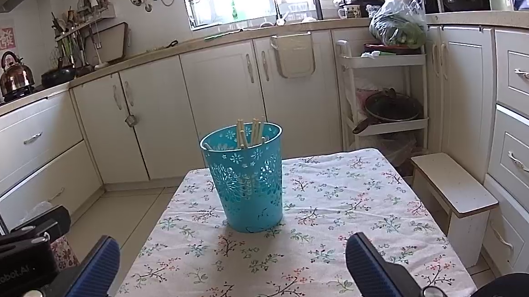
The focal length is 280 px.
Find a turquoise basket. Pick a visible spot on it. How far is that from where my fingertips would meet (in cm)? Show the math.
Where the fingertips would meet: at (235, 237), depth ≈ 12.9 cm
Turquoise basket: at (247, 176), depth ≈ 41.1 cm
Ahead = object depth - fingertip depth = 41.1 - 12.9 = 28.2 cm
Right of the fingertips ≈ 1.9 cm
Down from the fingertips ≈ -1.2 cm
Total distance = √(ahead² + right² + down²) = √(28.2² + 1.9² + (-1.2)²) = 28.3 cm
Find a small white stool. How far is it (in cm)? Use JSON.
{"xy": [438, 178], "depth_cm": 71.9}
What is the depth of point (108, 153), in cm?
158.6
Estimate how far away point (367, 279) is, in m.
0.091
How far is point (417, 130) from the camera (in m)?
1.059
